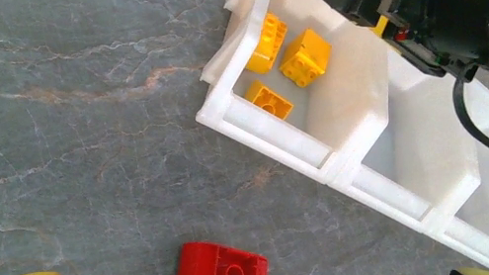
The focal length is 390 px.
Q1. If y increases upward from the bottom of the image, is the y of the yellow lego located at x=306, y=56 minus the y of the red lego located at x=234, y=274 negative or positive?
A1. positive

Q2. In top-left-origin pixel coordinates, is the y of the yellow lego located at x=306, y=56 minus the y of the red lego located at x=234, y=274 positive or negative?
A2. negative

